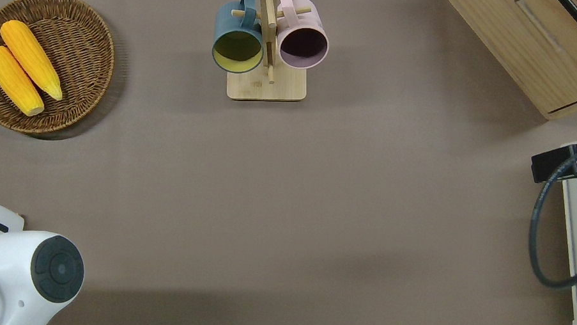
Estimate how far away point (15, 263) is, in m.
0.461
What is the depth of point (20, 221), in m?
0.604
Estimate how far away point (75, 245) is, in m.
0.506
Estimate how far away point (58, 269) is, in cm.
47.4
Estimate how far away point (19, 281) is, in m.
0.455
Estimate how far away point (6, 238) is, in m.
0.495
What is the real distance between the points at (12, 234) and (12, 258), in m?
0.046
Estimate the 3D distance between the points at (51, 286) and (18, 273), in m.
0.035
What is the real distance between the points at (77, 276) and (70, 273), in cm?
1.0
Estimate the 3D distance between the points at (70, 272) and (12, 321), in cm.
6.8
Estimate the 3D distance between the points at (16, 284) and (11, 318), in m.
0.033
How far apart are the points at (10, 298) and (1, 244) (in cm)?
6.4
